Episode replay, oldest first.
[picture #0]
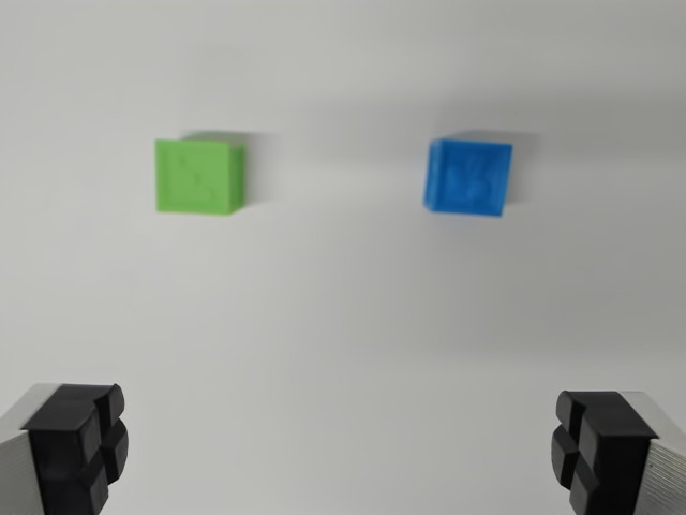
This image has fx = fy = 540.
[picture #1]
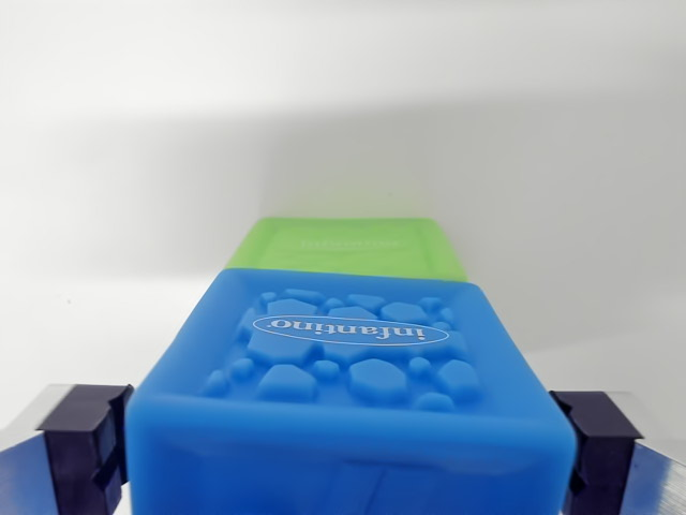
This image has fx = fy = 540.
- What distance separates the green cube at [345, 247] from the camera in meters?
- 0.139 m.
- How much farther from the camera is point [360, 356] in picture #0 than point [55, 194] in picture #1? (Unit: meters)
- 0.322 m.
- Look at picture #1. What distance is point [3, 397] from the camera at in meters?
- 0.183 m.
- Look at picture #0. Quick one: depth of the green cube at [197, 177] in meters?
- 0.409 m.
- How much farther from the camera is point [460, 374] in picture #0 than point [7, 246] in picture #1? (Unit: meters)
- 0.321 m.
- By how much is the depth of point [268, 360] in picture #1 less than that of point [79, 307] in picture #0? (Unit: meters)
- 0.400 m.
